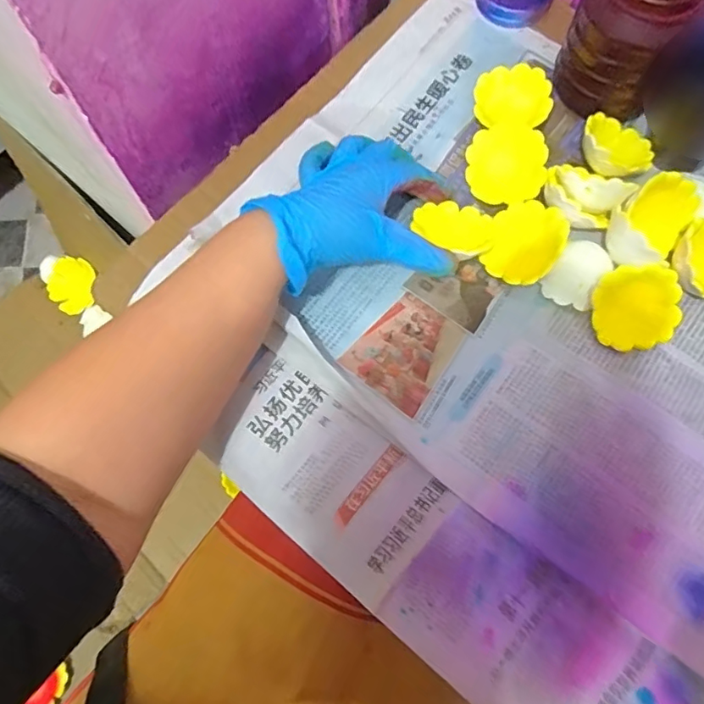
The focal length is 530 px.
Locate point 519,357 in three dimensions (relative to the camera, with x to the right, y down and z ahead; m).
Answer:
(0.118, 0.005, 0.370)

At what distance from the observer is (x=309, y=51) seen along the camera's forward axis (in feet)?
1.725

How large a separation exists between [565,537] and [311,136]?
1.154 feet

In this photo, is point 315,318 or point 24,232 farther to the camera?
point 24,232

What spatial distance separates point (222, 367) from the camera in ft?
1.001

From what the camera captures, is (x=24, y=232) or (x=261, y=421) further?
(x=24, y=232)

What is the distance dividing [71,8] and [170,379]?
24.3 centimetres

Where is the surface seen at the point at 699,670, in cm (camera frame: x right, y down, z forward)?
(21.1, 19.4, 30.6)

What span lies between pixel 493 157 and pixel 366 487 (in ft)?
0.864

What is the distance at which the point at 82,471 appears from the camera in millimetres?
262

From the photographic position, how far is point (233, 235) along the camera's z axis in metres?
0.310

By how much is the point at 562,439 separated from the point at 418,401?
0.324 feet

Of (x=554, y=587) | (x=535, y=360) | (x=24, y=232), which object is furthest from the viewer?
(x=24, y=232)

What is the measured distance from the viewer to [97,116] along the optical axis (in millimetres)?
398

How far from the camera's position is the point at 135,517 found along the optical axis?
0.947 feet

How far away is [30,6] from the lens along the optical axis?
12.84 inches

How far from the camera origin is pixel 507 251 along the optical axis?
390 mm

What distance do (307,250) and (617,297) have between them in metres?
0.213

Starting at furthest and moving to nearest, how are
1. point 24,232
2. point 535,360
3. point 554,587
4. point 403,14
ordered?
1. point 24,232
2. point 403,14
3. point 535,360
4. point 554,587

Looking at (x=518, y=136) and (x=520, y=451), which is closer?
(x=520, y=451)

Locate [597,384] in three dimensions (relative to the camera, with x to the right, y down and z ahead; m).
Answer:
(0.169, 0.022, 0.360)

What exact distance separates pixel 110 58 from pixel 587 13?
0.330m

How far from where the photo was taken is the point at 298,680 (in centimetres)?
39.2
